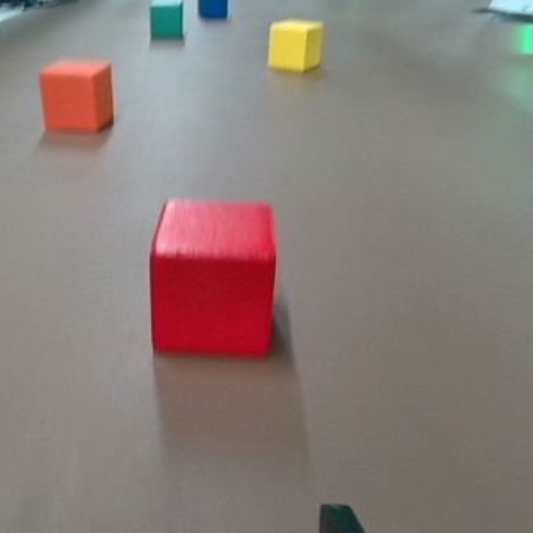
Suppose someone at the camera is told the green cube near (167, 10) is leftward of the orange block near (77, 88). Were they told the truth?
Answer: No.
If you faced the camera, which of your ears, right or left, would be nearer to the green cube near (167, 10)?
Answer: Right.
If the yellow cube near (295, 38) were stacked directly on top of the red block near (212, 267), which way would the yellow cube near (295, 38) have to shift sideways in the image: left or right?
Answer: Left.
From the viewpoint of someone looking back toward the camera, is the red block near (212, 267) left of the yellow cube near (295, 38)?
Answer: No.
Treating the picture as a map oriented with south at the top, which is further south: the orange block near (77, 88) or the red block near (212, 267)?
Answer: The orange block.
